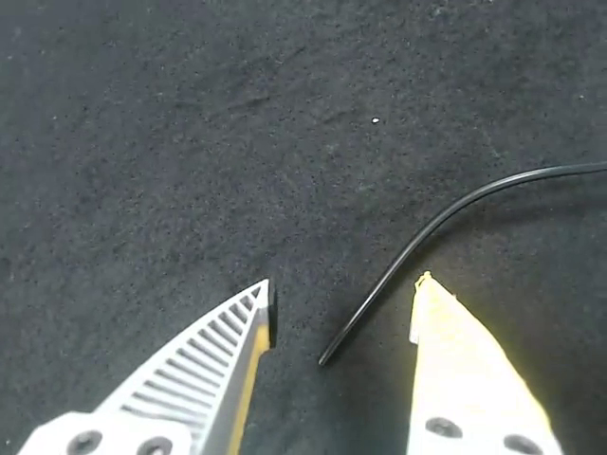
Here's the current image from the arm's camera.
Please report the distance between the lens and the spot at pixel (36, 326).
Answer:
Close to 6.3 in.
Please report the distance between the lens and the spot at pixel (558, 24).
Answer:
Close to 6.1 in.
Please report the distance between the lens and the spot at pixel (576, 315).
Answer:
Close to 5.2 in.
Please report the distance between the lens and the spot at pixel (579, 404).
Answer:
Close to 5.0 in.
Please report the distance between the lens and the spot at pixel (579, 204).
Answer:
Close to 5.5 in.
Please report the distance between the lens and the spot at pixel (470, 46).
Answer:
Close to 6.2 in.
